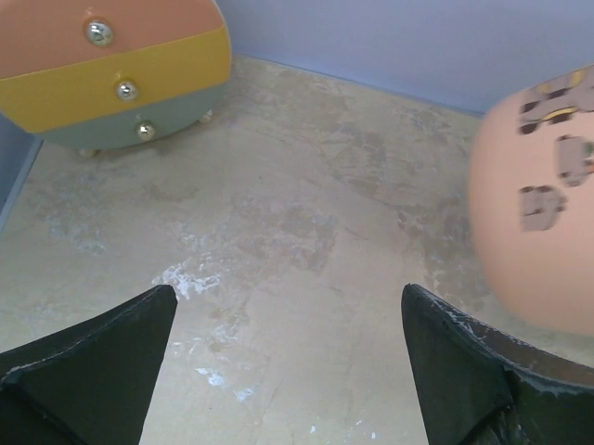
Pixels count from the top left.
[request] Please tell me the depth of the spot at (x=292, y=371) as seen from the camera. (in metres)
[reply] 0.469 metres.
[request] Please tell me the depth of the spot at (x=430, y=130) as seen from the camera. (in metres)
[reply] 0.596 metres.
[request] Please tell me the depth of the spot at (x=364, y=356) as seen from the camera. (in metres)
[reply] 0.483 metres.
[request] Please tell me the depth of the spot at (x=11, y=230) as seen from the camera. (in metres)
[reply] 0.484 metres.
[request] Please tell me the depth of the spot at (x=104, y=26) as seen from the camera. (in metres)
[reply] 0.336 metres.
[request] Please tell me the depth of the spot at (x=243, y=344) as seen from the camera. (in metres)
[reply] 0.472 metres.
